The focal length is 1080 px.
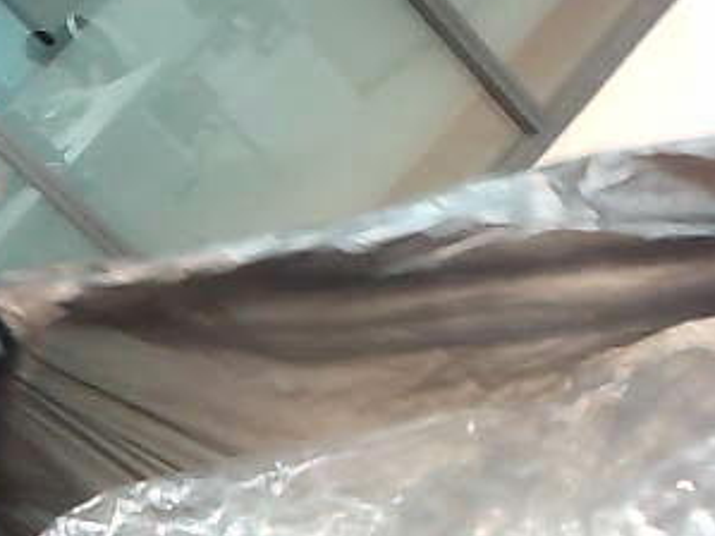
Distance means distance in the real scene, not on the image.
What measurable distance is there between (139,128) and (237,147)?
26.9cm

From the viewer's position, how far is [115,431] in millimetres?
205

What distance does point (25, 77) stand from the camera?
2.692 m

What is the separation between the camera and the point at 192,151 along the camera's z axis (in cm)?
284.8

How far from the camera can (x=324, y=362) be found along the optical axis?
8.05 inches

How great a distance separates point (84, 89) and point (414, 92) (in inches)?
35.81

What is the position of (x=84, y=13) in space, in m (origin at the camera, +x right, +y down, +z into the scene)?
(-0.697, -0.656, 2.740)

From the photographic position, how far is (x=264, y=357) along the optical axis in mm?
204

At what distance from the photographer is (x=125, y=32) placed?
2773 millimetres

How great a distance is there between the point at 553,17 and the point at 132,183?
127.5 cm

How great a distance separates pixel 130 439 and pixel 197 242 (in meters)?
2.696

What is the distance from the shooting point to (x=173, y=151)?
111.43 inches

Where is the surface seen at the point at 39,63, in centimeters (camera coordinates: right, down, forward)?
(-82.0, -53.2, 274.7)

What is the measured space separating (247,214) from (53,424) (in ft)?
8.945

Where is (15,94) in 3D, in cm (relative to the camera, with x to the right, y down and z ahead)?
(-86.3, -44.1, 267.9)

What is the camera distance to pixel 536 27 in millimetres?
3146

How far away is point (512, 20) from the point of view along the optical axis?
122.84 inches

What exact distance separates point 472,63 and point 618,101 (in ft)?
1.297
